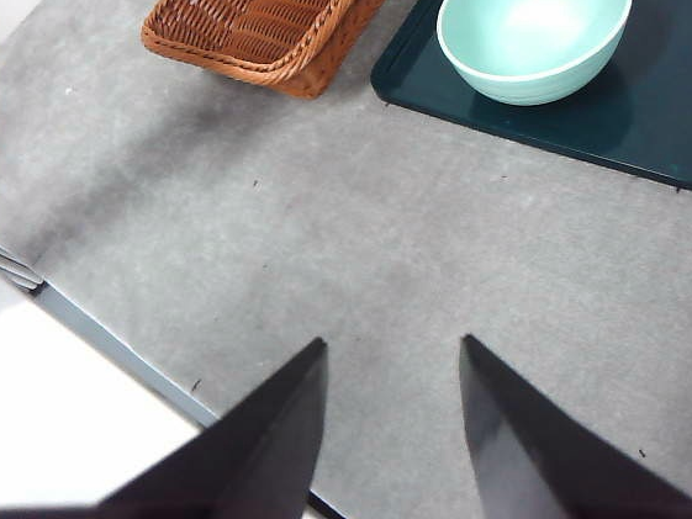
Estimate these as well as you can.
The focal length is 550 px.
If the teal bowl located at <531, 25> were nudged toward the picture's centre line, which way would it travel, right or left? left
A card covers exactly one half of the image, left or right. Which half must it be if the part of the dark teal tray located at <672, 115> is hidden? right
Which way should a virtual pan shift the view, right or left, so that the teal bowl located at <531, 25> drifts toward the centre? right
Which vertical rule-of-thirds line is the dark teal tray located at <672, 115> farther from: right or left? left
